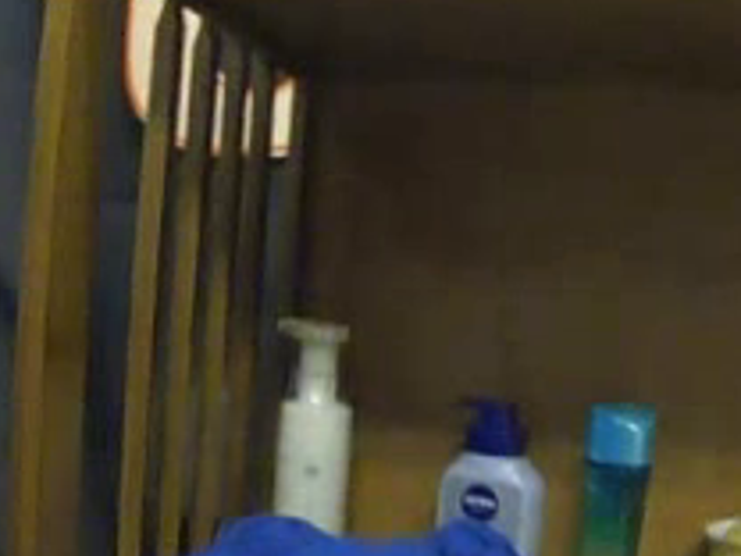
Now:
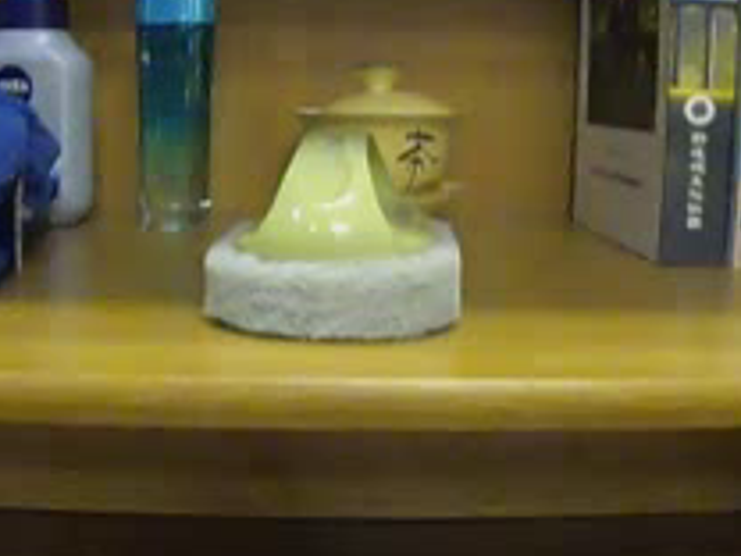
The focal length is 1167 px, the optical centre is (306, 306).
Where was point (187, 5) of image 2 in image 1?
[631, 450]
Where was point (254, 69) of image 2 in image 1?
[674, 486]
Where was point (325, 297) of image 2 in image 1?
out of view
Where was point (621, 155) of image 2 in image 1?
out of view
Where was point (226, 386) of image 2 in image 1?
out of view
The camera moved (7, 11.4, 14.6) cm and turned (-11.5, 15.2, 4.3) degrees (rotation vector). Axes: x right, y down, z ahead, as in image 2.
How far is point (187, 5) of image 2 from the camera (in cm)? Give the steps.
In image 1: (631, 450)
Lens distortion: too large to triangulate
Estimated depth ~ 55.1 cm
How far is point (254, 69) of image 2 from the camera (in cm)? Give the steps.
In image 1: (674, 486)
Lens distortion: too large to triangulate
Estimated depth ~ 64.6 cm
